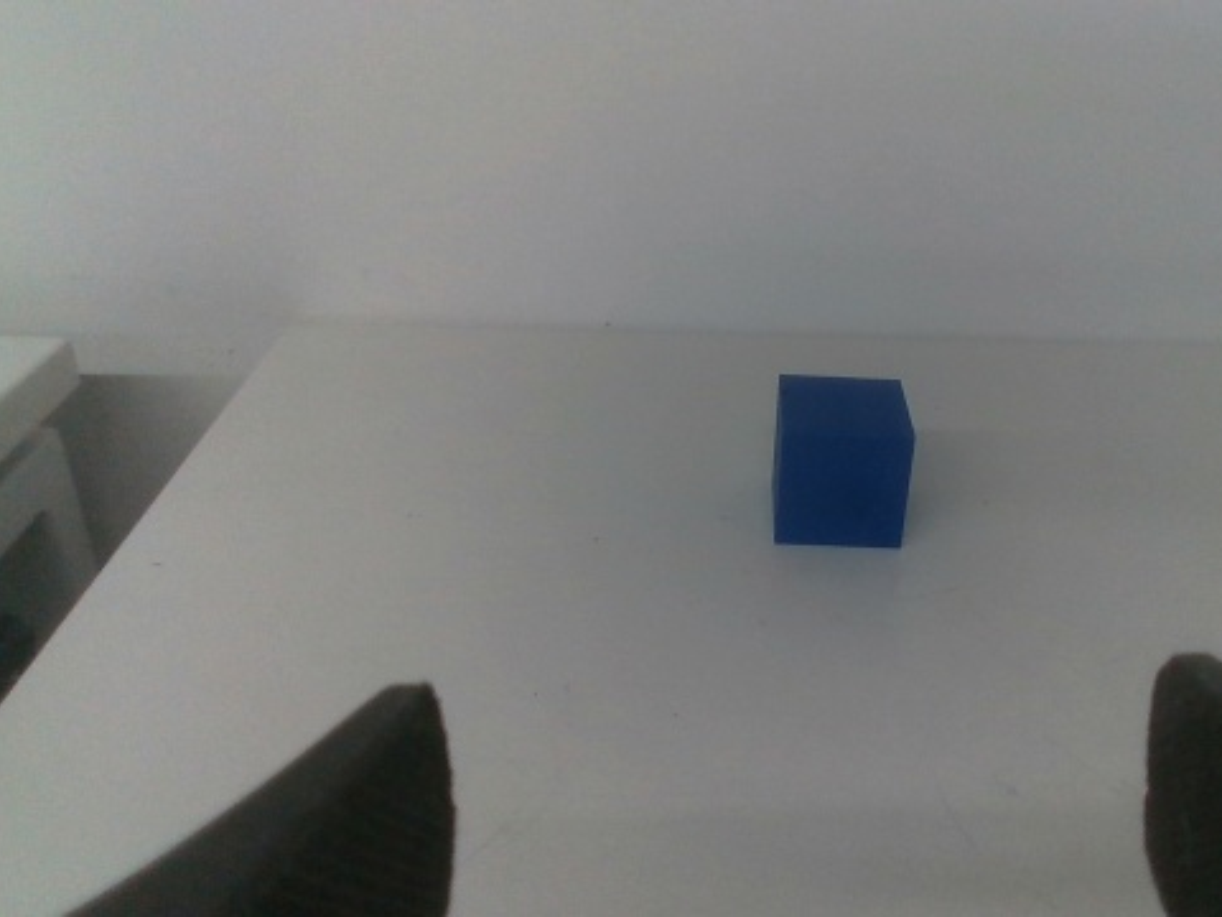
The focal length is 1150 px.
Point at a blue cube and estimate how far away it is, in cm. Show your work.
Pixel: (841, 462)
Opposite edges: (840, 543), (846, 377)
Apparent span = sqrt((846 - 840)^2 + (543 - 377)^2) = 166 px
True span: about 6.9 cm
Depth = focal length * true span / apparent span = 1150 * 6.9 / 166 = 47.8 cm
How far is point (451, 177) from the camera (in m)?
0.604
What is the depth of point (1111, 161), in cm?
61.2
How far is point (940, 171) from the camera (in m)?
0.612
